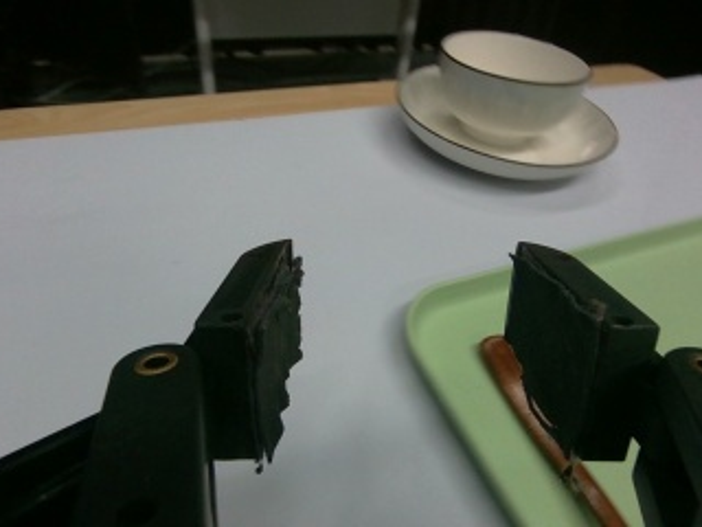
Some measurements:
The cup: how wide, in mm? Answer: 97 millimeters
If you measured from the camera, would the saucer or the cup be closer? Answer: the cup
